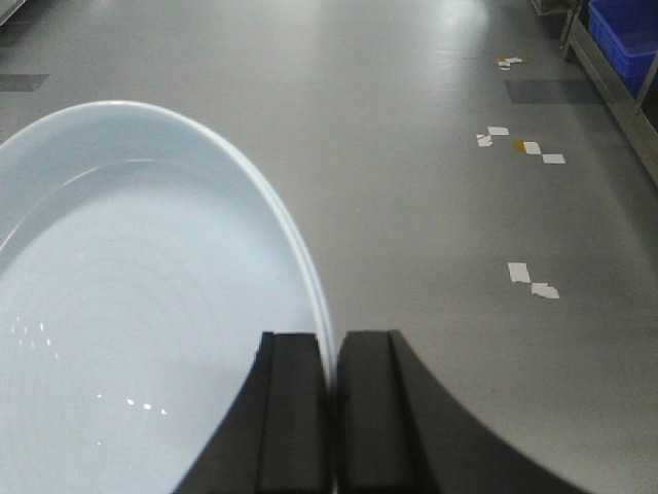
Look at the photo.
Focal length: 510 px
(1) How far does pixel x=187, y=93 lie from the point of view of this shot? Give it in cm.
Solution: 195.7 cm.
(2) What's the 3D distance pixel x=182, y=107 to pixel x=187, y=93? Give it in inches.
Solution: 3.8 in.
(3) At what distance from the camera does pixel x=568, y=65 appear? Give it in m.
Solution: 1.957 m.
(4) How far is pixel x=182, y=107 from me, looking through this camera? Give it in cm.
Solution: 189.1 cm.
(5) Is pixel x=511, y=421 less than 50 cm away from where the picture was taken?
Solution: No.
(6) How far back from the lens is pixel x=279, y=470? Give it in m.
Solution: 0.073 m.
